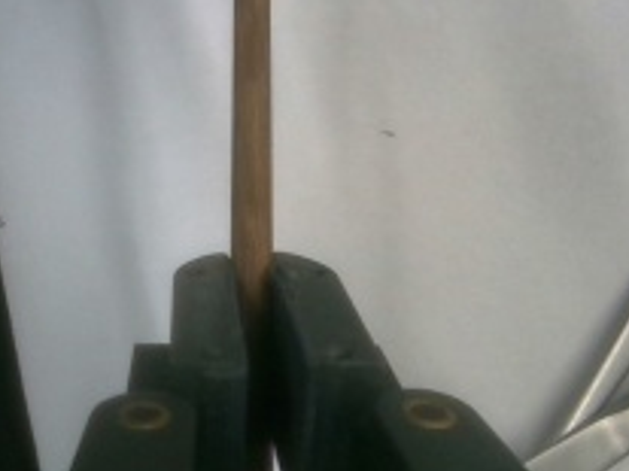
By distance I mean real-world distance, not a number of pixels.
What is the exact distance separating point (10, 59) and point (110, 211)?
0.052 m

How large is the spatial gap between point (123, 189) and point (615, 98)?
14.0 centimetres

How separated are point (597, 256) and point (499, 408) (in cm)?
5.0

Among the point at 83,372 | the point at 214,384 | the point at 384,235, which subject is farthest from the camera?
the point at 384,235

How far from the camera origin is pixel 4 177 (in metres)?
0.164

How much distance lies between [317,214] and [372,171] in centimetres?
2.0

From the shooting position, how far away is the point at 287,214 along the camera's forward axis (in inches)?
7.00

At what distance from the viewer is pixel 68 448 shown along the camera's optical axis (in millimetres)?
152

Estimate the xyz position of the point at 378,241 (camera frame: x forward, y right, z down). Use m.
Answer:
(0.181, 0.016, 0.002)

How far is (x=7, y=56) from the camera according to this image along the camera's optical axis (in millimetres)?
172

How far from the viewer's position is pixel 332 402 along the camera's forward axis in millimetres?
71

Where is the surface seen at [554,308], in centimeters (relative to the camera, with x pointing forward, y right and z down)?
(18.7, 6.1, 1.9)

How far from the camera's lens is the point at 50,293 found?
0.160 meters

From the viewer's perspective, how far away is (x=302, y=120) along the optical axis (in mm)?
185

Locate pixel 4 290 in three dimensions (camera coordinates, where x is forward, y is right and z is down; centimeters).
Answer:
(15.8, -7.9, 1.4)

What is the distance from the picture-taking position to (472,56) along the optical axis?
0.655 feet

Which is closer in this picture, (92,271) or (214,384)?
(214,384)

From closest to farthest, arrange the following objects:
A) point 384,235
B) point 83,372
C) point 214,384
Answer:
point 214,384 → point 83,372 → point 384,235

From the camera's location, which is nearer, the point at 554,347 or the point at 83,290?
the point at 83,290

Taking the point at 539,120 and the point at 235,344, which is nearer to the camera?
the point at 235,344

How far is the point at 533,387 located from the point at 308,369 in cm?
12.5

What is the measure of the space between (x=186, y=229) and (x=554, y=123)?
4.20 inches

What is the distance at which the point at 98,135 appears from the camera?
17.2cm
